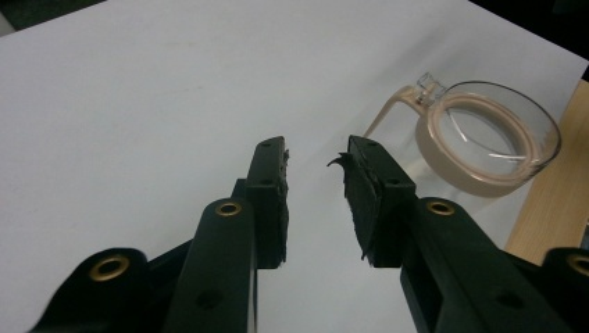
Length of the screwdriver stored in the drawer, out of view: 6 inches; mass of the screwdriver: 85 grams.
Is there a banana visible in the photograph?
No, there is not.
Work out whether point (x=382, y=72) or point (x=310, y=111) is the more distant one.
point (x=382, y=72)
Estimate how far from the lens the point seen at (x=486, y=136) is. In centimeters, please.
22 centimetres
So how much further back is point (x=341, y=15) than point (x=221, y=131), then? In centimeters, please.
14 centimetres
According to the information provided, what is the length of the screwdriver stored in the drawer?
The stated length of the screwdriver is 6 inches.
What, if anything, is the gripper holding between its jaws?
The gripper is not holding anything between its jaws.
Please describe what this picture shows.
The picture shows a dark two-jawed gripper above a pale surface, with a clear, round object that has a beige ring and a beige handle-like part to the right.
